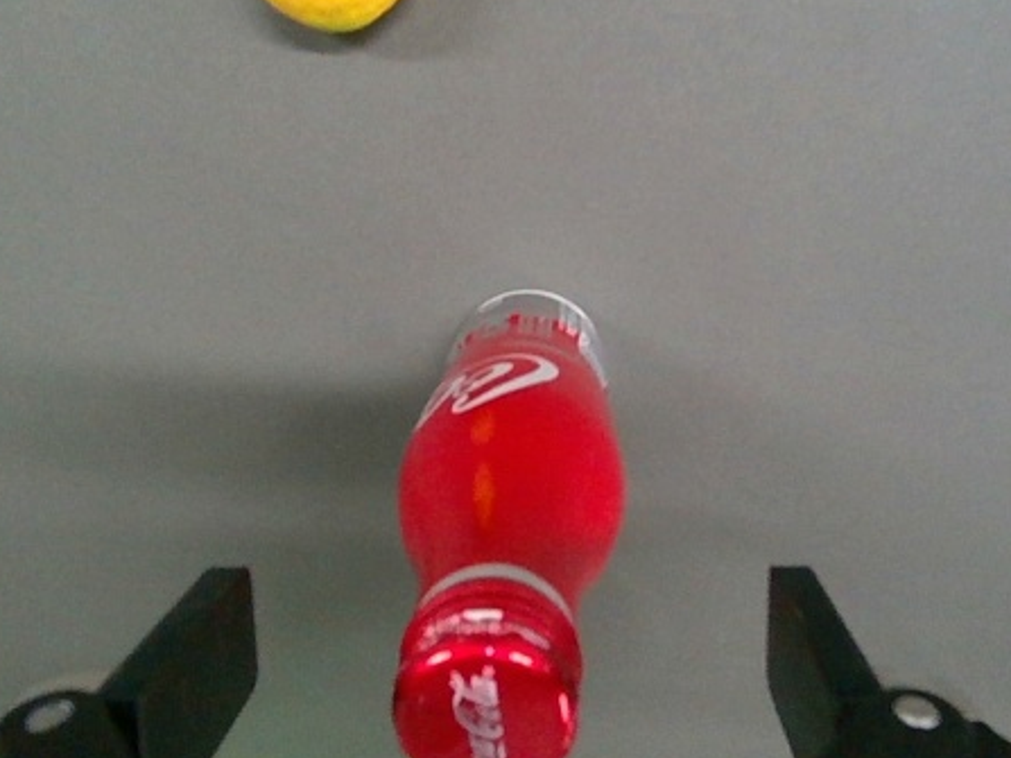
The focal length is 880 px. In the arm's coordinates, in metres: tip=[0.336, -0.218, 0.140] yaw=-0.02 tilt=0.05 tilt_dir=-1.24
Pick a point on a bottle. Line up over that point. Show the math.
Bottle: pixel (505, 521)
Where the gripper would land: (500, 583)
Error right in the picture: about 0.002 m
Error up in the picture: about 0.013 m
Picture right, in the arm's axes = (cos(yaw), sin(yaw)) = (cos(-0.02), sin(-0.02)) = (1.000, -0.020)
Picture up, in the arm's axes = (-sin(yaw), cos(yaw)) = (0.020, 1.000)
Move = error right * picture right + error up * picture up = 0.002 * (1.000, -0.020) + 0.013 * (0.020, 1.000) = (0.002, 0.013) m
New position = tip + move = (0.336, -0.218) + (0.002, 0.013) = (0.338, -0.205) m
Length of the move = sqrt(0.002^2 + 0.013^2) = 0.013 m
Already lined up (within 0.02 m)? 0.013 < 0.02, so yes
